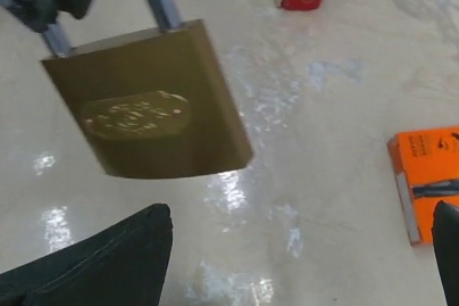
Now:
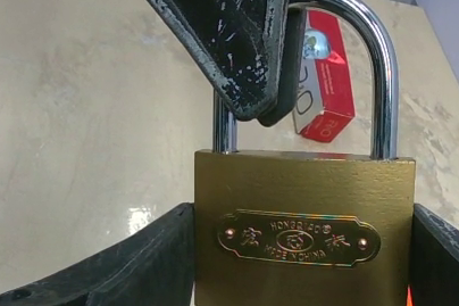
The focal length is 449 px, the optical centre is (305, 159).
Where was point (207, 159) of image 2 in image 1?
moved
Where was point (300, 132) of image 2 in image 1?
[281, 5]
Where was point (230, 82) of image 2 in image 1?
moved
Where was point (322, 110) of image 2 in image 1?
out of view
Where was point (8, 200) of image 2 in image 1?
[3, 146]
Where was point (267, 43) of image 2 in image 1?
moved
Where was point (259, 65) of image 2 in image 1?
moved
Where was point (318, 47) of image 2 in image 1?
out of view
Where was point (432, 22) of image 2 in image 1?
out of view
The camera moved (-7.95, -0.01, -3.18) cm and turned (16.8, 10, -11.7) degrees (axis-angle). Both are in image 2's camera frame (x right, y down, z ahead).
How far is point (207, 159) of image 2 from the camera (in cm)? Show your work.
In image 1: it moved, so can't triangulate
Depth by eye: about 12.7 cm
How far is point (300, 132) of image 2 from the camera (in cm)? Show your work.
In image 1: (281, 5)
Lens distortion: small
Corrected for the turn = (281, 5) rotated by (-16.8, -10, 11.7) degrees = (222, 131)
Shift in x = 222 - 300 = -78 px
Pixels from centre = 222 - 305 = -83 px
Depth = (focal length * move right - pixels from centre * move ahead) / shift = (449 * (-7.95) - (-83) * (-3.18)) / (-78) = (-3569.55 - 263.94) / (-78) = -3833.49 / (-78) = 49.1 cm
